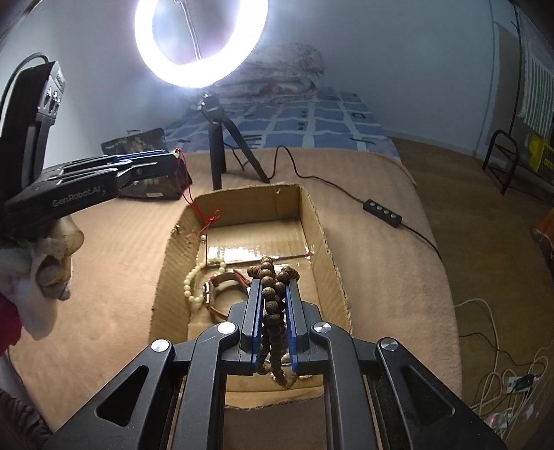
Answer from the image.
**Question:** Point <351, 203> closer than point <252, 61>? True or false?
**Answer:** true

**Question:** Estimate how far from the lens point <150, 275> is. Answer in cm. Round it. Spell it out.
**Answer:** twenty-eight centimetres

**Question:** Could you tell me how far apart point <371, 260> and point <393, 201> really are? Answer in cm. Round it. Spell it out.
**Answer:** fifteen centimetres

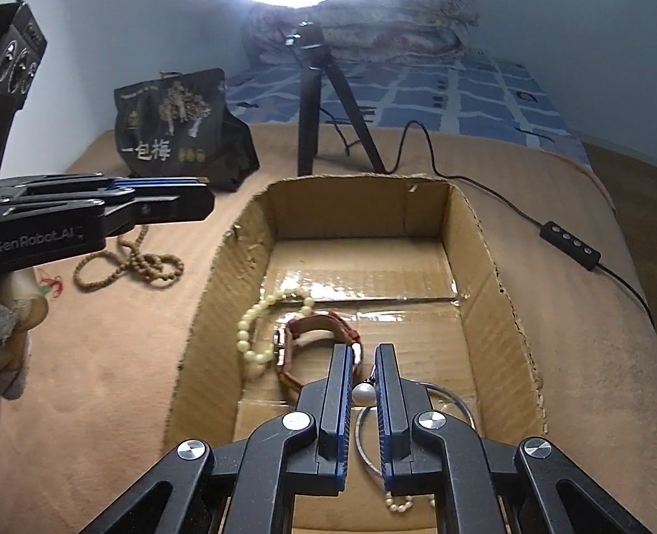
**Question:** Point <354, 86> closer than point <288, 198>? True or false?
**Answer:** false

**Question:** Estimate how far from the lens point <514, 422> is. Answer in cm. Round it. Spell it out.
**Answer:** fourteen centimetres

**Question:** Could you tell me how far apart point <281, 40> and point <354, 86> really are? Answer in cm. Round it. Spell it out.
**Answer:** forty-four centimetres

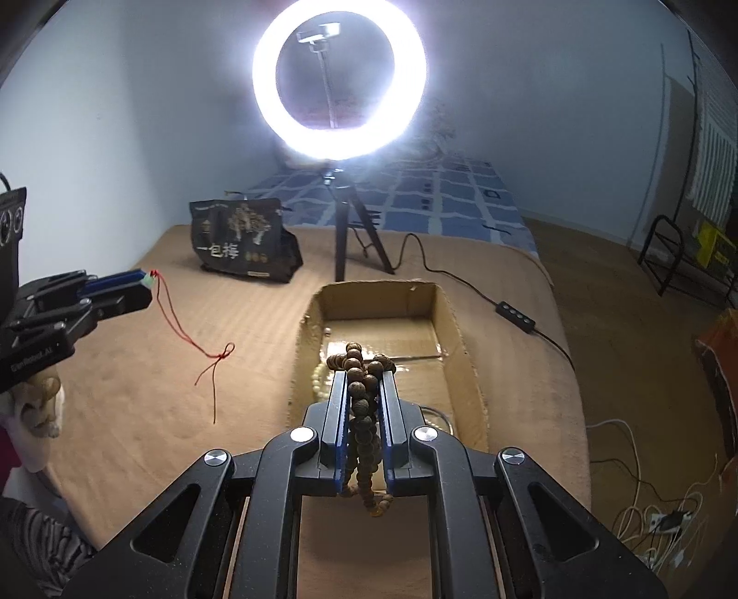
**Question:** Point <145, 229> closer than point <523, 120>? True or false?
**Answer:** true

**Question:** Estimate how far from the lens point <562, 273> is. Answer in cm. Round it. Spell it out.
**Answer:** one hundred six centimetres

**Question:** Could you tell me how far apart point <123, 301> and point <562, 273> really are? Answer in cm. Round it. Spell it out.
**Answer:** one hundred forty-two centimetres

